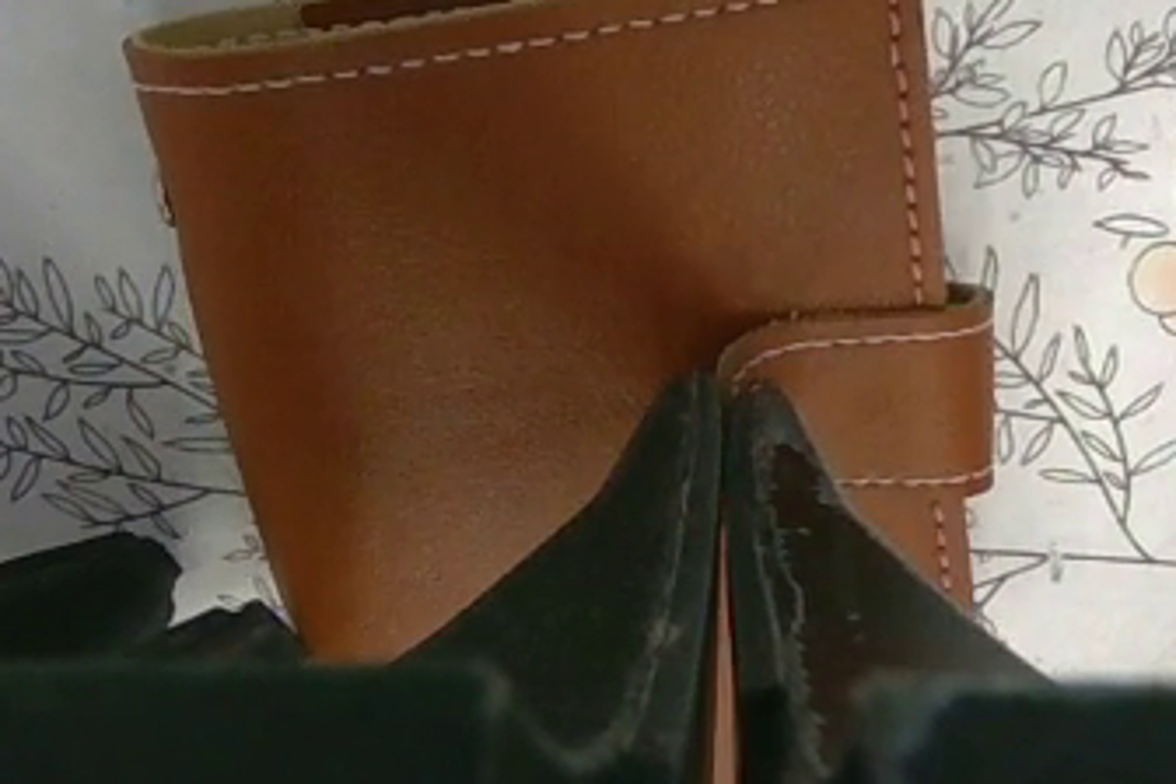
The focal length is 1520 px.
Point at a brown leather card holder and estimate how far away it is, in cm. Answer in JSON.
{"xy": [551, 190], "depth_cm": 14.6}
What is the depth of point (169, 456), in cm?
17.0
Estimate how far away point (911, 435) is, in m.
0.16
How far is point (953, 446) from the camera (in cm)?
16.6
